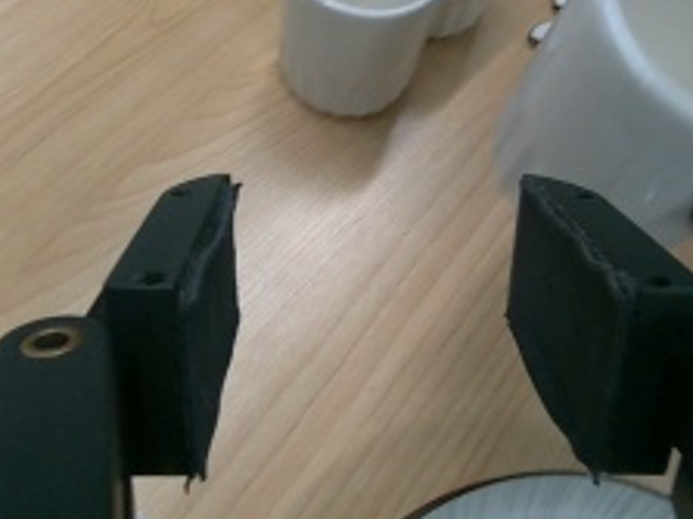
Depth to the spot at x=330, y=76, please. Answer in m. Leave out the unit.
0.269
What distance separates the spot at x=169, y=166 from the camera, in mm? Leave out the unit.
274
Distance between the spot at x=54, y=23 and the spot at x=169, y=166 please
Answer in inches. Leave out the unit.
3.6
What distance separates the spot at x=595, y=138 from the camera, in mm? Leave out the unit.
142
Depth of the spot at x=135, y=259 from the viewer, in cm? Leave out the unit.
8.1
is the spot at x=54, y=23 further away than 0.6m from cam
No
